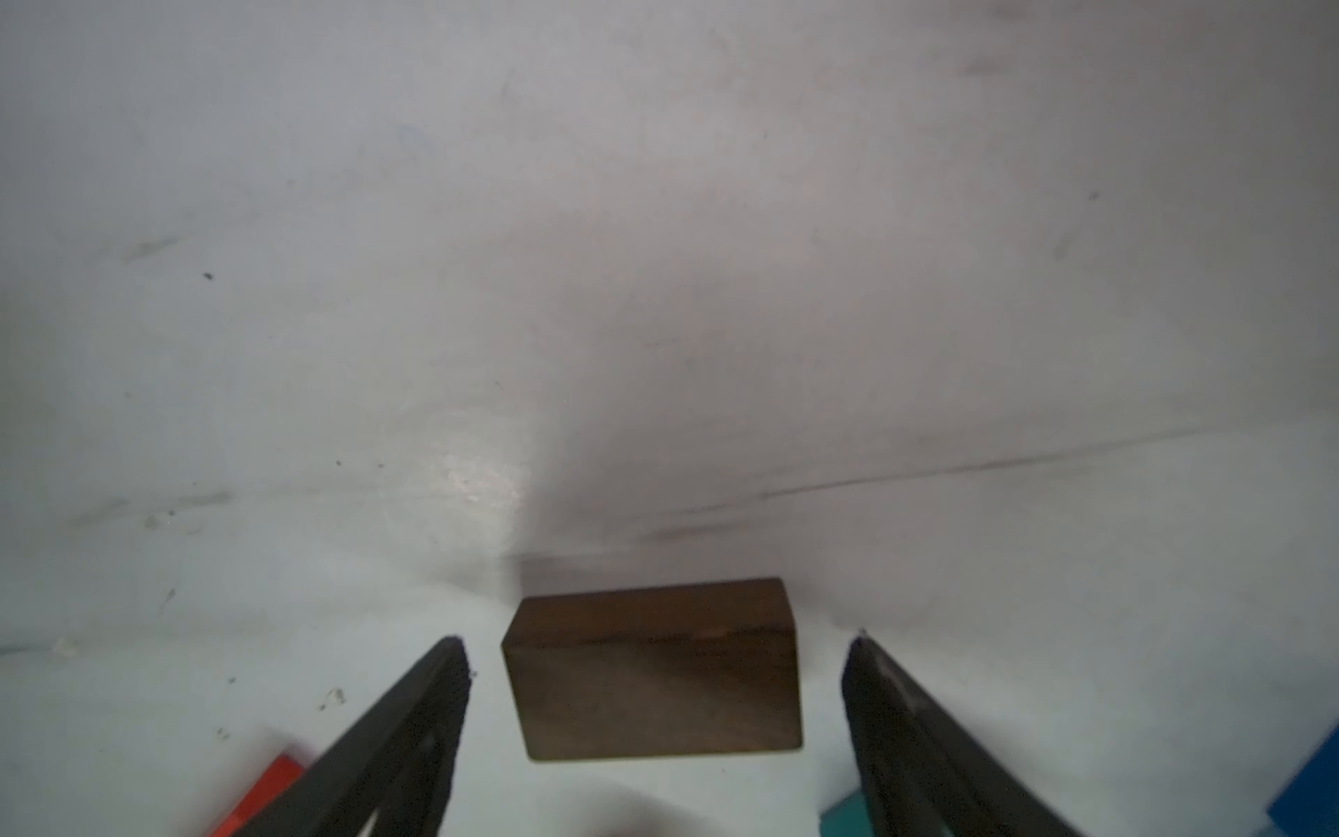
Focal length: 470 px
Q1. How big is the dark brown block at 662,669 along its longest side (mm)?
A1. 59 mm.

